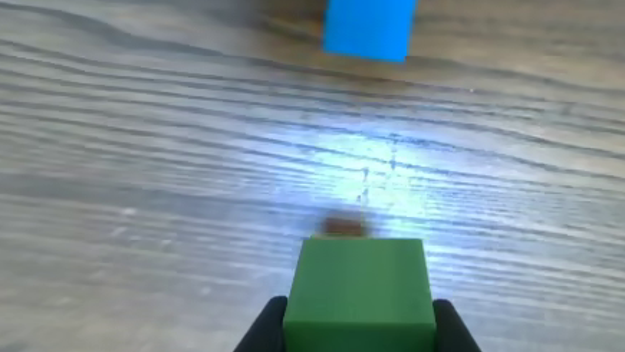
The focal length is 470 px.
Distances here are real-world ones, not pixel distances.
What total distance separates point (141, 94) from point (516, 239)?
163mm

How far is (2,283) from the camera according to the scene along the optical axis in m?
0.231

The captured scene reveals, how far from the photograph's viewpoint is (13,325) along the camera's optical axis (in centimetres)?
24.0

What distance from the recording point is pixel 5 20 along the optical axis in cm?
18.9

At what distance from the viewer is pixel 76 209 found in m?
0.212

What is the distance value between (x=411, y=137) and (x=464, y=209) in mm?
38

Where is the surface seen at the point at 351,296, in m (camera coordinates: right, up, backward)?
(0.007, -0.022, -0.086)

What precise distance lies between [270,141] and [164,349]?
12.1 cm

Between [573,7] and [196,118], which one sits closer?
[573,7]

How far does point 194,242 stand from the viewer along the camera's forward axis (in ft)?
0.691

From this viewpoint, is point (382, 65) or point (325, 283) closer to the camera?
point (325, 283)

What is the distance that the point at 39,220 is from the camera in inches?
8.51

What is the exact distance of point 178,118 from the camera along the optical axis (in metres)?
0.191

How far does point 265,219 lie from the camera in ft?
0.665

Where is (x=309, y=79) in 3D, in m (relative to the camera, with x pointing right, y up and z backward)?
(-0.001, 0.036, -0.180)

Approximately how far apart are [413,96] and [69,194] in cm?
14.9

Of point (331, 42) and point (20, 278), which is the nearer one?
point (331, 42)

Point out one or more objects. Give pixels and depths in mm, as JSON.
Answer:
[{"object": "green cube", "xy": [359, 305], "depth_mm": 84}, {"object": "blue cube", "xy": [371, 12], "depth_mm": 143}, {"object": "table", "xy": [72, 206], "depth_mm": 211}]
